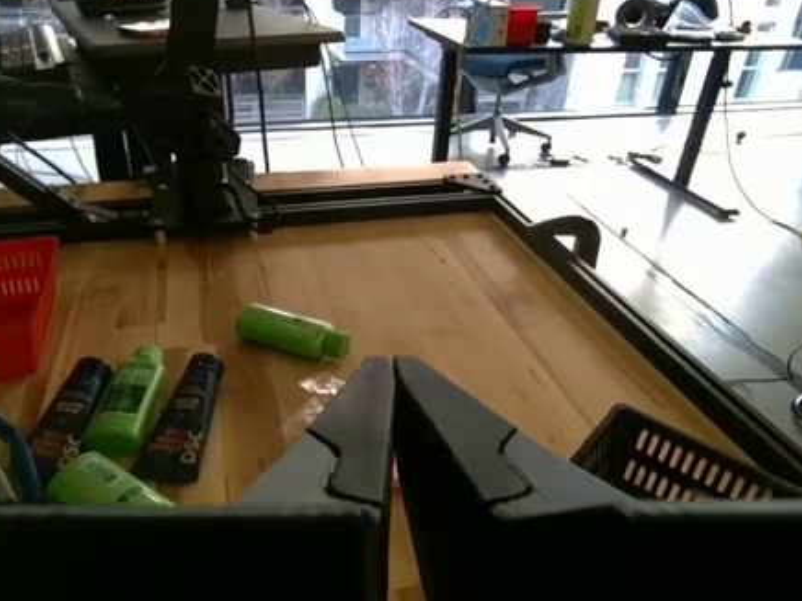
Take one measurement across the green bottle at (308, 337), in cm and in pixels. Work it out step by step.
Actual size ≈ 10.2 cm
Edge pixels: (238, 319), (350, 348)
Size in pixels = √((350 − 238)² + (348 − 319)²) = 116 px
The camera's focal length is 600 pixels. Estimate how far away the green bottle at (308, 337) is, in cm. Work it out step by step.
Depth = focal length × actual size / size in pixels = 600 × 10.2 / 116 = 52.8 cm
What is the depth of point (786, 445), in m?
0.407
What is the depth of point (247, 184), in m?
0.735
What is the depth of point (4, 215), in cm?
68.5
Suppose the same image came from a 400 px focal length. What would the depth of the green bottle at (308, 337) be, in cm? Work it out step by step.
Depth = focal length × actual size / size in pixels = 400 × 10.2 / 116 = 35.2 cm
